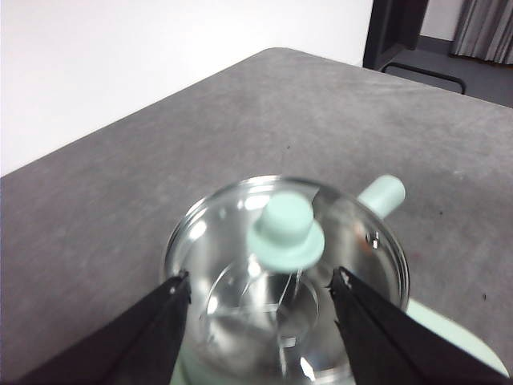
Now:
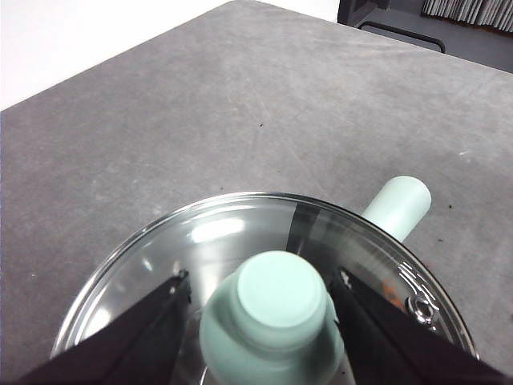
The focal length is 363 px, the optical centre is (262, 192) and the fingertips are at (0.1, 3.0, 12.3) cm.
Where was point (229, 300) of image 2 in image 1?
[262, 217]
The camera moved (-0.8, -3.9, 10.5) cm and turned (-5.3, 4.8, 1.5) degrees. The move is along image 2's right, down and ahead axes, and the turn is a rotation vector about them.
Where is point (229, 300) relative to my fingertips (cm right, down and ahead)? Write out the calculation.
Same point in image 1: (262, 217)
Lens distortion: small
With the camera's turn undone = (262, 217) rotated by (5.3, -4.8, -1.5) degrees = (232, 184)
Shift in y = 184 − 300 = -116 px
Pixels from centre = 184 − 192 = -8 px
Depth = (focal length × move down − pixels from centre × move ahead) ÷ shift = (363 × (-3.9) − (-8) × 10.5) ÷ (-116) = (-1415.7 − (-84)) ÷ (-116) = -1331.7 ÷ (-116) = 11.5 cm
Right of the camera = (x − centre x) × depth ÷ focal length = (229 − 262) × 11.5 ÷ 363 = -1.0 cm
Down from the camera = (y − centre y) × depth ÷ focal length = (300 − 192) × 11.5 ÷ 363 = 3.4 cm
From the fingertips = (right, down, depth) − fingertips = (-1.0, 3.4, 11.5) − (0.1, 3.0, 12.3) = (-1.1, 0.4, -0.8) cm
Between the fingers? yes
